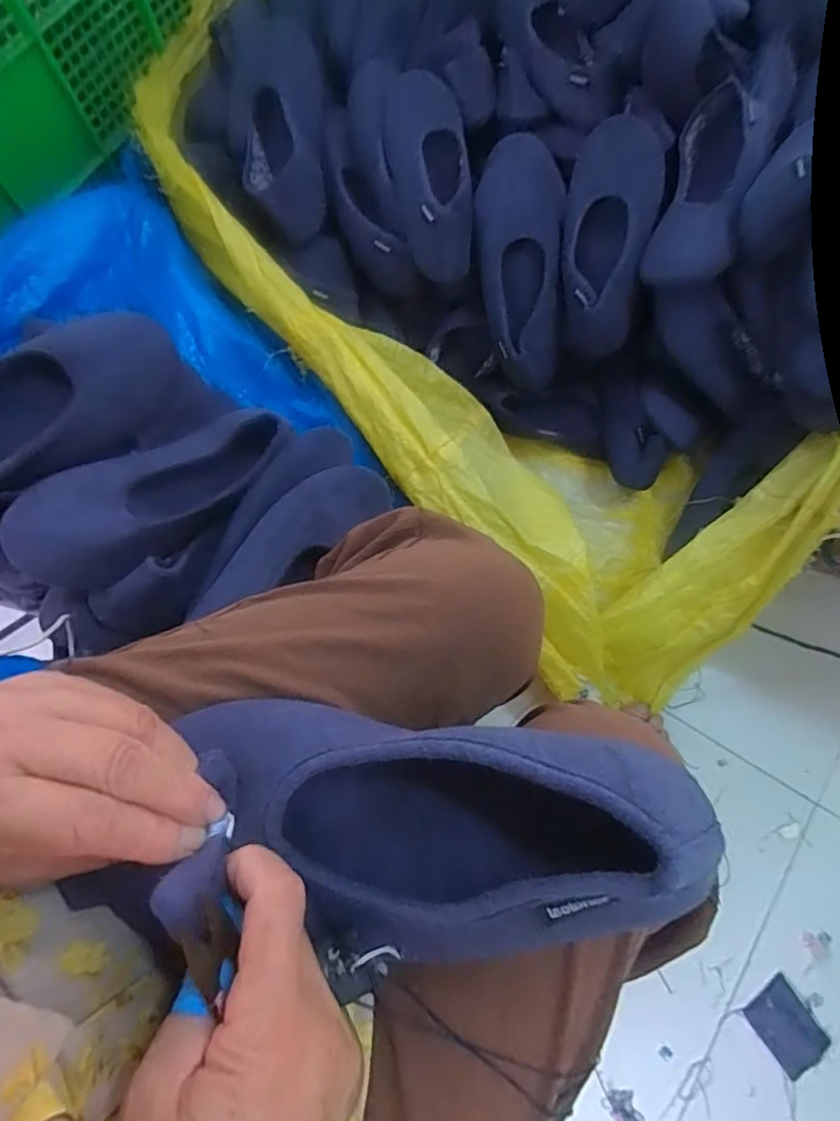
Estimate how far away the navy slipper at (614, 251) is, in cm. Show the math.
Edges: (636, 115), (576, 355)
True span across the view: about 29.3 cm
Span in the image = sqrt((636 - 576)^2 + (355 - 115)^2) = 247 px
Focal length: about 590 px
Depth = focal length * true span / span in the image = 590 * 29.3 / 247 = 70.0 cm
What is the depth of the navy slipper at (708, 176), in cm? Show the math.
Edges: (776, 35), (682, 284)
True span across the view: about 30.7 cm
Span in the image = sqrt((776 - 682)^2 + (284 - 35)^2) = 266 px
Depth = focal length * true span / span in the image = 590 * 30.7 / 266 = 68.1 cm
